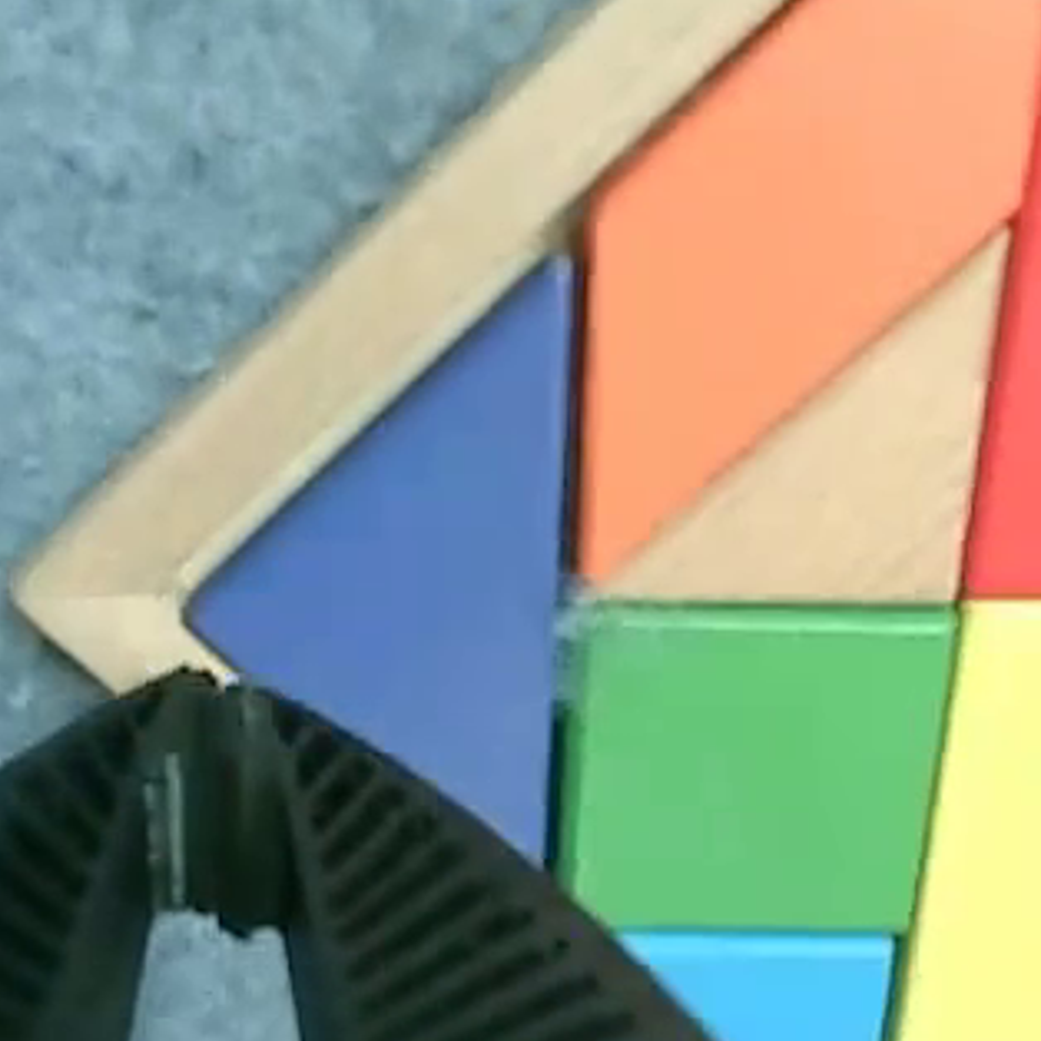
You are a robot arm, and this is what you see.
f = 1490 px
the green square distance from lens (cm):
14.0
the green square width across (cm):
3.4
